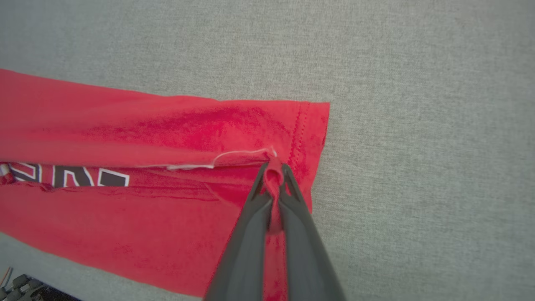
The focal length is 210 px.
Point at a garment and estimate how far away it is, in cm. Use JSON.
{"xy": [171, 151], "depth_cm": 14.8}
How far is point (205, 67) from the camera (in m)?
0.167
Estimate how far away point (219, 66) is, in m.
0.165
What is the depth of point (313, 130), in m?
0.140
